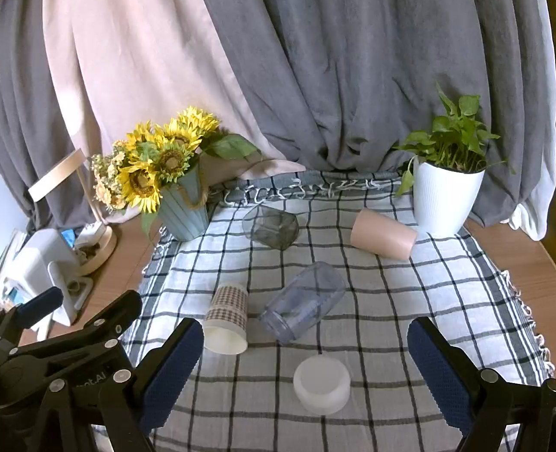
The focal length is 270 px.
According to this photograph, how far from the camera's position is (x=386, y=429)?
0.741 feet

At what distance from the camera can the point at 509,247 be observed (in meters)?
0.39

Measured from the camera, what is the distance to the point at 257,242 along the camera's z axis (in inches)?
21.05

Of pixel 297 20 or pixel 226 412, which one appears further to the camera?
pixel 297 20

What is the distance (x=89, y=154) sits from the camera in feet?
2.04

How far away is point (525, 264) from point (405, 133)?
1.327 feet

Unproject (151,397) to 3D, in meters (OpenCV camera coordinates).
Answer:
(-0.042, 0.052, 0.064)

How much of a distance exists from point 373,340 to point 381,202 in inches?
13.24

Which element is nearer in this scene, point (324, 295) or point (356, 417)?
point (356, 417)

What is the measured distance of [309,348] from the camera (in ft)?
1.12

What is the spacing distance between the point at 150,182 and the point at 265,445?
1.377 feet

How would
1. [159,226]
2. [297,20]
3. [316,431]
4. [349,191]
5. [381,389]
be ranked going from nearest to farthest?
[316,431], [381,389], [297,20], [349,191], [159,226]

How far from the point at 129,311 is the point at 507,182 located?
0.61 m

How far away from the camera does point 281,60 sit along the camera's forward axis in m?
0.43

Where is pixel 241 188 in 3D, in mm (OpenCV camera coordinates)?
(-91, -93, 655)

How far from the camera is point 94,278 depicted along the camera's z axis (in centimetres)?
56.0

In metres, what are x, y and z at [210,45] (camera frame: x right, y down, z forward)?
(-0.164, -0.416, 0.494)

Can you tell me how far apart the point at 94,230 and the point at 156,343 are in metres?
0.44

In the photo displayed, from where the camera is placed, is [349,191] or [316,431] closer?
[316,431]

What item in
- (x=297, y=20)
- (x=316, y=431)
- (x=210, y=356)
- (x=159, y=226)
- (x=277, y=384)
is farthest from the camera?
(x=159, y=226)

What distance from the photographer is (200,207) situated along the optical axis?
1.789 feet

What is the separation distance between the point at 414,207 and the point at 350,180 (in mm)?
172

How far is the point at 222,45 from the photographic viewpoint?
0.50m
